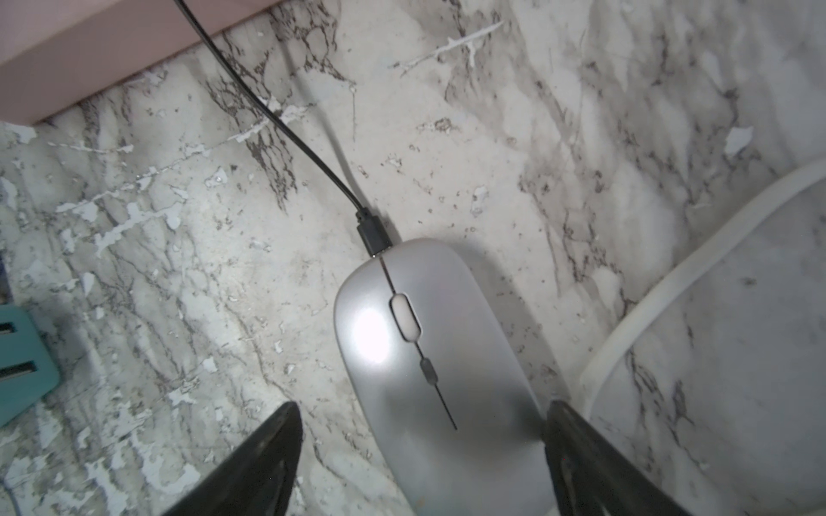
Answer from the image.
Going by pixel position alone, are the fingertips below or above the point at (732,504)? above
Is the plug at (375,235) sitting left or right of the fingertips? left
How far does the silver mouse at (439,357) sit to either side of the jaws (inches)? right 0.3 inches
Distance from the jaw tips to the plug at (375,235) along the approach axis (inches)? 1.8 inches
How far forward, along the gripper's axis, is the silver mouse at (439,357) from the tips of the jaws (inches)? 0.3 inches
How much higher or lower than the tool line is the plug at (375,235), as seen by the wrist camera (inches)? up 1.7 inches
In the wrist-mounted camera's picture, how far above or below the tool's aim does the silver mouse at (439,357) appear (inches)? up 0.8 inches
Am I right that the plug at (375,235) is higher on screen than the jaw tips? yes
